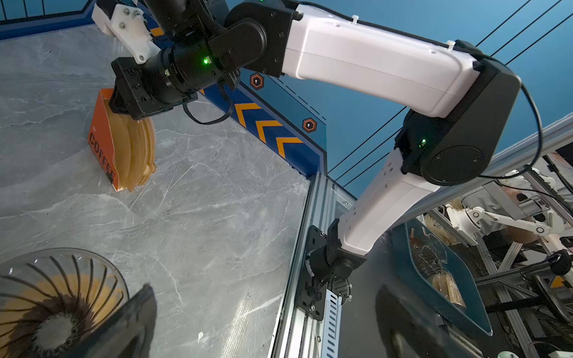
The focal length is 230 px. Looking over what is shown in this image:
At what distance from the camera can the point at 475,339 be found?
0.758 m

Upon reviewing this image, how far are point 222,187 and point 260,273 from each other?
0.630ft

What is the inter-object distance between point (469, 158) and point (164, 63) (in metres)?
0.354

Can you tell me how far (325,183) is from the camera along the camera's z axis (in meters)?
0.770

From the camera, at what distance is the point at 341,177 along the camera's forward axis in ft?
2.546

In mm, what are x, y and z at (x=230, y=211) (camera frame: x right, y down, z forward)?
(-126, 66, 492)

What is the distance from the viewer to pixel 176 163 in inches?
18.50

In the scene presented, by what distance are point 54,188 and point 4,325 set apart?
8.71 inches

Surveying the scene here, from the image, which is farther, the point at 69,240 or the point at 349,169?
the point at 349,169

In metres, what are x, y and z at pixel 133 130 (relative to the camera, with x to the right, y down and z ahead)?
(-0.259, -0.076, 0.360)

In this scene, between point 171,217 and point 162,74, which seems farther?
point 171,217

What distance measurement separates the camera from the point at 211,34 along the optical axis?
222 millimetres

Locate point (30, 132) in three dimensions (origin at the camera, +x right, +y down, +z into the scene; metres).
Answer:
(-0.422, -0.072, 0.335)

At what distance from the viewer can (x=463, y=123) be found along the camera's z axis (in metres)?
0.232

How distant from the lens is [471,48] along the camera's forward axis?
237 millimetres

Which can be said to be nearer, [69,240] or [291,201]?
[69,240]

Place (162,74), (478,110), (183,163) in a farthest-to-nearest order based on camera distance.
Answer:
(183,163) > (162,74) > (478,110)

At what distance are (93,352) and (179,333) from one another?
1.116ft

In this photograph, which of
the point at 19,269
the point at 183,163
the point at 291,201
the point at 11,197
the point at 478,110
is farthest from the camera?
the point at 291,201

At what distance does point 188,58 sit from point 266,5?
103 mm

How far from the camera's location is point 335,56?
0.225 metres

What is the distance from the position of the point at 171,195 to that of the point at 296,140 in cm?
42.0

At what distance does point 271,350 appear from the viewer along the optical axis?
408 mm
